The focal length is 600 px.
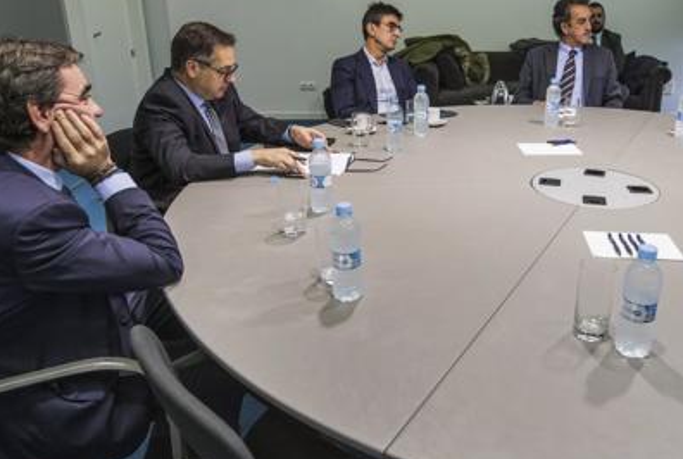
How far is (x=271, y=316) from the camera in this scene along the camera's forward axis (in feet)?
4.60

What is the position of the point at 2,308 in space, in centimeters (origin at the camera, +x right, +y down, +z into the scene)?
(-74, 17, 138)

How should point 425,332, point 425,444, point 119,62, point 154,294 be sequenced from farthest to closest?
1. point 119,62
2. point 154,294
3. point 425,332
4. point 425,444

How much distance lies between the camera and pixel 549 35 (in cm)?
603

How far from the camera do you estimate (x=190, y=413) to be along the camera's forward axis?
3.34ft

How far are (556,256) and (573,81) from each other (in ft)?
8.04

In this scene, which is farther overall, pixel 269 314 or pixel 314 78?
pixel 314 78

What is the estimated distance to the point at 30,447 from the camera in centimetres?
147

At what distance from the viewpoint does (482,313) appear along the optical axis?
4.49 ft

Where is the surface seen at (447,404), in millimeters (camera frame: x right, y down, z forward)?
(193, 316, 1087)

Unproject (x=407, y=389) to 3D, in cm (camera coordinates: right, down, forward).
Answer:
(13, 30, 113)

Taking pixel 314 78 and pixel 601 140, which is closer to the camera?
pixel 601 140

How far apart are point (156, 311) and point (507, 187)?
1284 mm

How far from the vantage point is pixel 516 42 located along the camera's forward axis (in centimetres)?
599

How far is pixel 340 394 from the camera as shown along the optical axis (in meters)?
1.13

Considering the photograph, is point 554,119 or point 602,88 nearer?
point 554,119

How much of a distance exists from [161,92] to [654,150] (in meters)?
2.12

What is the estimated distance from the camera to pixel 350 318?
1.38 meters

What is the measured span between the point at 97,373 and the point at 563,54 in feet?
10.8

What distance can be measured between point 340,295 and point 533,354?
0.48 meters

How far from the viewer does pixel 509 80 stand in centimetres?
588

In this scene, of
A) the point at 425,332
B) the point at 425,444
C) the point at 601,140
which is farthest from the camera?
the point at 601,140

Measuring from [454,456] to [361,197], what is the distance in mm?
1241
